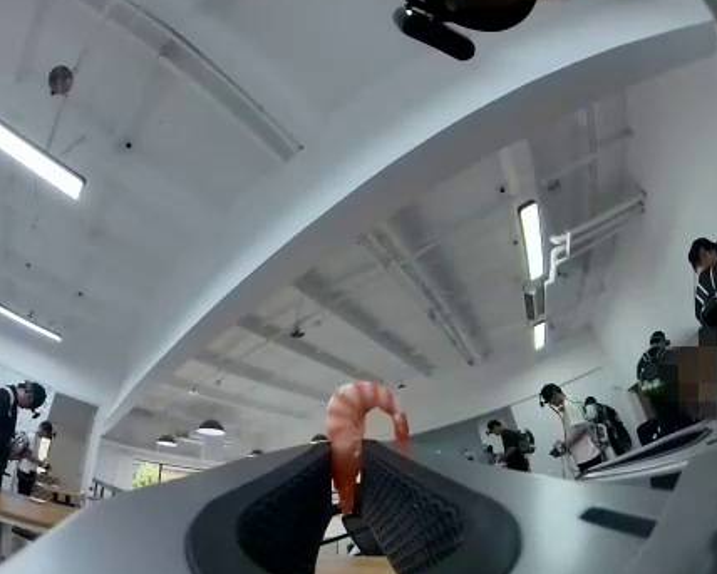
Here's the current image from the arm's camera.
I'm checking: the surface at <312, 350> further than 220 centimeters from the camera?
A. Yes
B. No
A. Yes
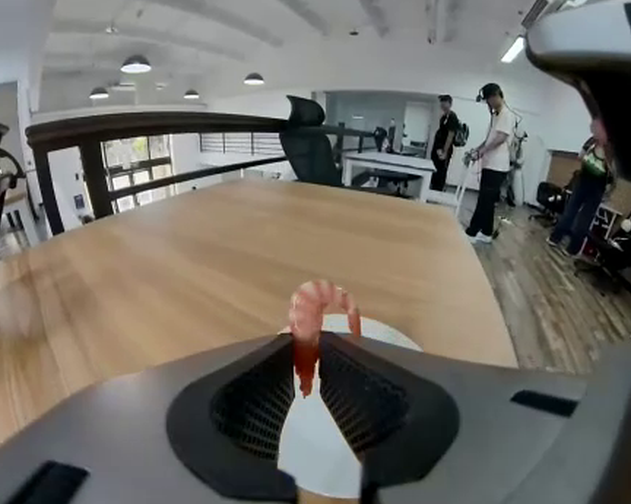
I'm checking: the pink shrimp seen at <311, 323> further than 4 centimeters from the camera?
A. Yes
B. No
A. Yes
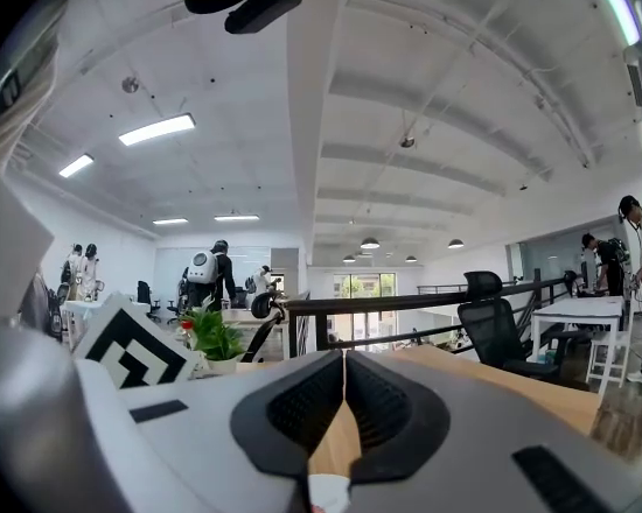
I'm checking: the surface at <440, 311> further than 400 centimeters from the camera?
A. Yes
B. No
A. Yes
